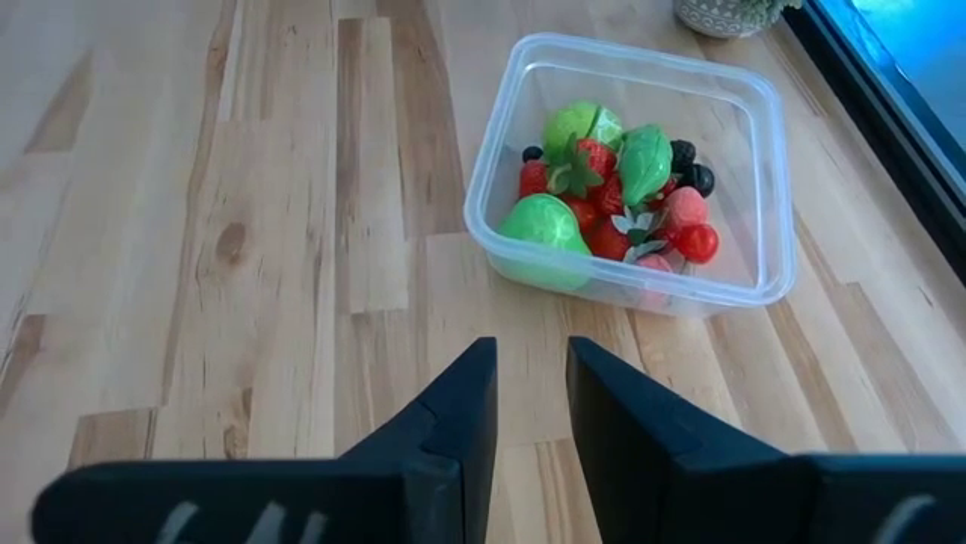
What would you say the width of the red berry at pixel (696, 239) is, in mm? No need to be exact. Number only.
Answer: 26
How far away does the red berry at pixel (696, 239) sit from the point where this was shot, in mm? No need to be exact. Number only.
Answer: 304
What's the depth to the strawberry at pixel (535, 168), in mm? No need to be exact. Number only.
Answer: 319
